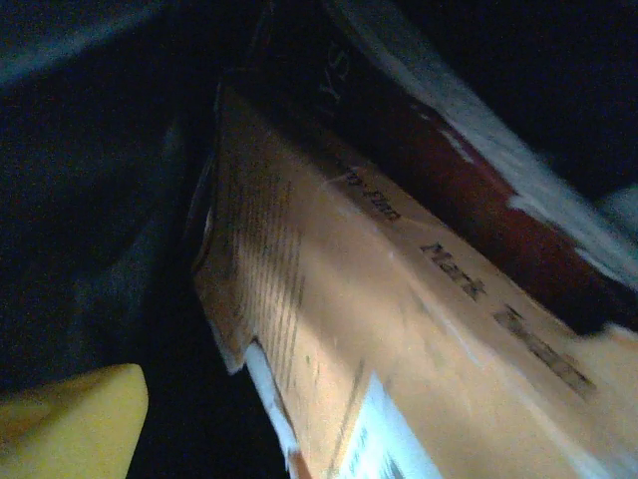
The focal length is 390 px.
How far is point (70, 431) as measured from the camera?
67 mm

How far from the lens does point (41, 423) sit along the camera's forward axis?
65 mm

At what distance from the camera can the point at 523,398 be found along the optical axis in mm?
63

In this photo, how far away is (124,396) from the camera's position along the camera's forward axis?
0.08 metres

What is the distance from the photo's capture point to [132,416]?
8.8 cm

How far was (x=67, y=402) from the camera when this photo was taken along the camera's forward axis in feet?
0.23

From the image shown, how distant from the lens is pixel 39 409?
0.07 m
